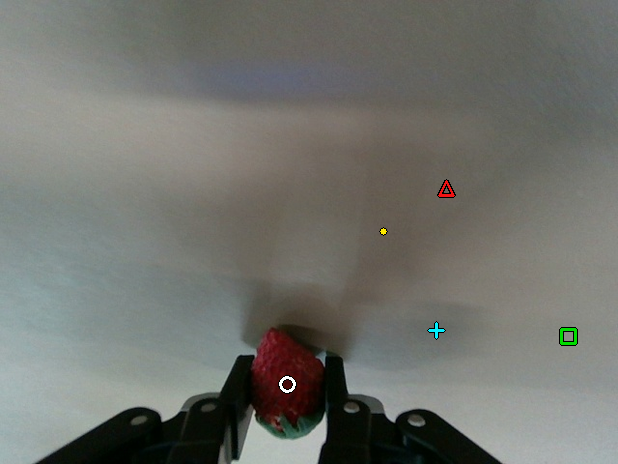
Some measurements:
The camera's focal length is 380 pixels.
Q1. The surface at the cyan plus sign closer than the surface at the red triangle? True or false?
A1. false

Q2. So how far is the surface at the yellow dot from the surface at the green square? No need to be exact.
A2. 3 inches

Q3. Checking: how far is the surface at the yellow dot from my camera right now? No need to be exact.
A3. 4 inches

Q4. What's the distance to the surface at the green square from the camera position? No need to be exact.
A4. 5 inches

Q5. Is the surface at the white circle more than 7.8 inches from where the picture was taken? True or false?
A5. false

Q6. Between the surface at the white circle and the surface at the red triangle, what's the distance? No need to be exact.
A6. 3 inches

